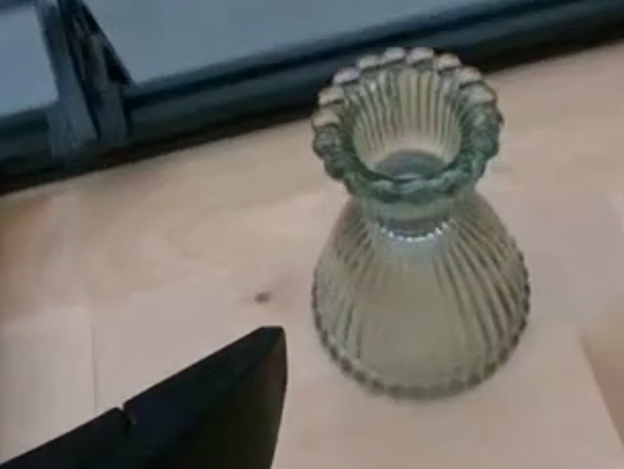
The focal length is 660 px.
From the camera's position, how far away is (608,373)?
0.613ft

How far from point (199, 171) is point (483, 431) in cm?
13.4

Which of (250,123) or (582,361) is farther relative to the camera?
(250,123)

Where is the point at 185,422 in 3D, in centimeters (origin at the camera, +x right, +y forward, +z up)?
(-1.3, 7.2, -2.0)

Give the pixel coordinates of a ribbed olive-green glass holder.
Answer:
(410, 236)

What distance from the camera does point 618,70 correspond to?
23.8 cm

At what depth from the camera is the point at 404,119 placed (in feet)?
0.459

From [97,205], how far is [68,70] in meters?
0.047

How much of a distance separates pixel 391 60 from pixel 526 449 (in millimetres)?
115

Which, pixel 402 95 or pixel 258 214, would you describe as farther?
pixel 258 214

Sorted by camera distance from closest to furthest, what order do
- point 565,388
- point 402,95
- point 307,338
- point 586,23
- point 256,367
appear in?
point 256,367, point 402,95, point 565,388, point 307,338, point 586,23

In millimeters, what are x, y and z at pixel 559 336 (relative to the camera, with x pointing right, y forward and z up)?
(76, 195, -31)

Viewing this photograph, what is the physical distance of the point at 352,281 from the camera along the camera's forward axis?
177mm

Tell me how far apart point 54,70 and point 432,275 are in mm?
149

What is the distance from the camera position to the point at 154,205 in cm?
24.3

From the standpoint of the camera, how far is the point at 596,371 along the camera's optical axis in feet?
0.616

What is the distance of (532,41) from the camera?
236mm

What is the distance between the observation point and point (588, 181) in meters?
0.218
